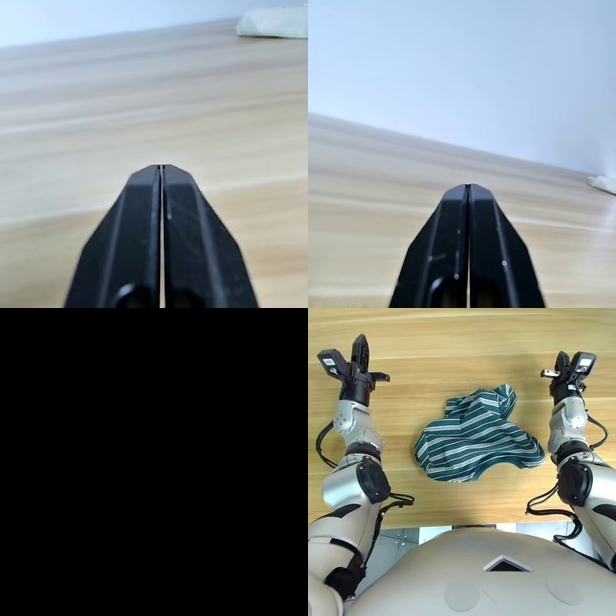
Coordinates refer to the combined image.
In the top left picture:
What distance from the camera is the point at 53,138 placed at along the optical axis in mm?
240

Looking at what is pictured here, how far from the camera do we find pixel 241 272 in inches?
2.34

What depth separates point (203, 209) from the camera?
0.229ft

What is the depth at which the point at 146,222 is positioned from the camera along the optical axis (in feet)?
0.212

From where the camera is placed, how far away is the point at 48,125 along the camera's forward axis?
0.860 feet

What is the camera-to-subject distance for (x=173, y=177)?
80 millimetres

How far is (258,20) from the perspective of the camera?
481mm
